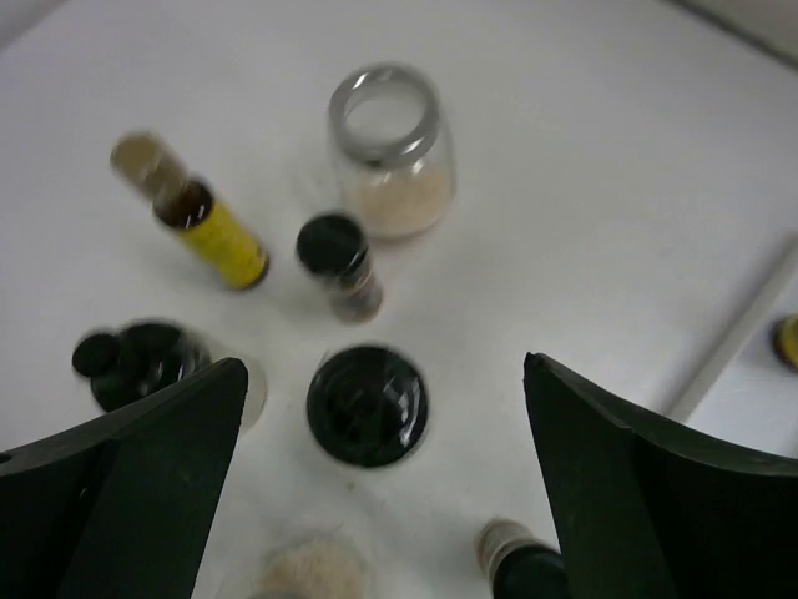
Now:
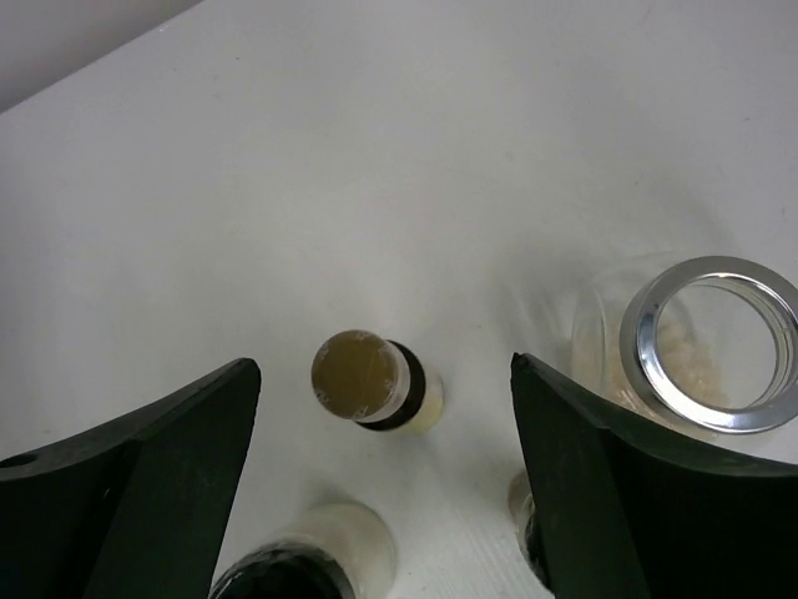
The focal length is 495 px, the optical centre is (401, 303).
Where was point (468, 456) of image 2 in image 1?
[295, 291]
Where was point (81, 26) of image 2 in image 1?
out of view
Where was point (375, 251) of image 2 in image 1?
hidden
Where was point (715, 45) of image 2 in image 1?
out of view
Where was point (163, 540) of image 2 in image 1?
on the gripper
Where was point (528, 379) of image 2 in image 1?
on the gripper
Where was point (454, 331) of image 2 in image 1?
[262, 214]
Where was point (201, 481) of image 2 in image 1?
on the gripper
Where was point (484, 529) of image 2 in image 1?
[321, 335]
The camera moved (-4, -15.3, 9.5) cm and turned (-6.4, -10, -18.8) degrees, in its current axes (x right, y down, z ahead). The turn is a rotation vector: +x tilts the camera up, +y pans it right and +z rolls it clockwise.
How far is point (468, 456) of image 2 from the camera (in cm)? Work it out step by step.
In image 1: (295, 291)
Lens distortion: small
With the camera's turn undone = (295, 291) rotated by (6.4, 10, 18.8) degrees = (399, 218)
Disparity in y = 218 - 456 = -238 px
Pixels from centre = 218 - 303 = -85 px
Depth = (focal length × move down - pixels from centre × move ahead) / disparity = (495 × (-15.3) - (-85) × 9.5) / (-238) = (-7573.5 - (-807.5)) / (-238) = -6766 / (-238) = 28.4 cm
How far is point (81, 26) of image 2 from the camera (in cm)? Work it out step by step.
In image 1: out of view, so can't triangulate
Estimated depth ≈ 38.4 cm
